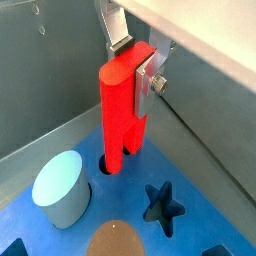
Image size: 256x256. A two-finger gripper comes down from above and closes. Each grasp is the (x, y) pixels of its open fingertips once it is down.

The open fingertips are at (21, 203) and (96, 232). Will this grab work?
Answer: Yes

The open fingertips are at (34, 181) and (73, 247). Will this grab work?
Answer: Yes

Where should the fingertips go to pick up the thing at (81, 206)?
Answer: [[40, 233], [96, 173]]

